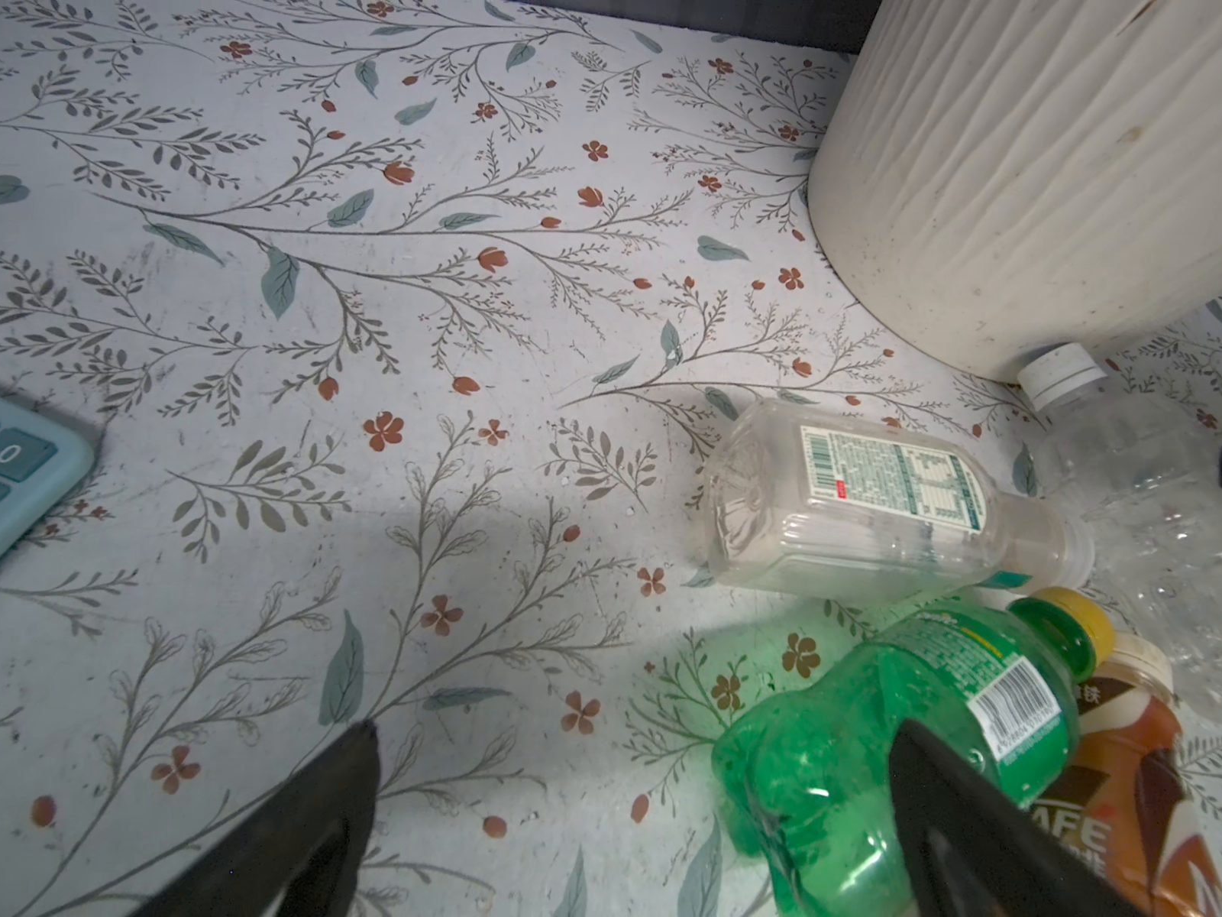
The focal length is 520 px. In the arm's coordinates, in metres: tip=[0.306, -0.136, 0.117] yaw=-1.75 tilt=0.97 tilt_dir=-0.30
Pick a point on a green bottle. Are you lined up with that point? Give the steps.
Green bottle: at (975, 670)
Where the gripper would land, going straight down: (578, 757)
Gap right in the picture: about 0.118 m
Gap up in the picture: about 0.020 m
Picture right, in the arm's axes = (cos(yaw), sin(yaw)) = (cos(-1.75), sin(-1.75)) = (-0.178, -0.984)
Picture up, in the arm's axes = (-sin(yaw), cos(yaw)) = (0.984, -0.178)
Move = gap right * picture right + gap up * picture up = 0.118 * (-0.178, -0.984) + 0.020 * (0.984, -0.178) = (-0.001, -0.120) m
Target = tip + move = (0.306, -0.136) + (-0.001, -0.120) = (0.305, -0.256) m
Length of the move = sqrt((-0.001)^2 + (-0.120)^2) = 0.120 m
Lined up (within 0.02 m)? 0.120 >= 0.02, so no
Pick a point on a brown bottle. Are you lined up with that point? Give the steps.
Brown bottle: at (1117, 810)
Where the gripper would land, going straight down: (578, 757)
Gap right in the picture: about 0.169 m
Gap up in the picture: about -0.016 m
Picture right, in the arm's axes = (cos(yaw), sin(yaw)) = (cos(-1.75), sin(-1.75)) = (-0.178, -0.984)
Picture up, in the arm's axes = (-sin(yaw), cos(yaw)) = (0.984, -0.178)
Move = gap right * picture right + gap up * picture up = 0.169 * (-0.178, -0.984) + (-0.016) * (0.984, -0.178) = (-0.046, -0.163) m
Target = tip + move = (0.306, -0.136) + (-0.046, -0.163) = (0.260, -0.299) m
Length of the move = sqrt((-0.046)^2 + (-0.163)^2) = 0.169 m
Lined up (within 0.02 m)? 0.169 >= 0.02, so no
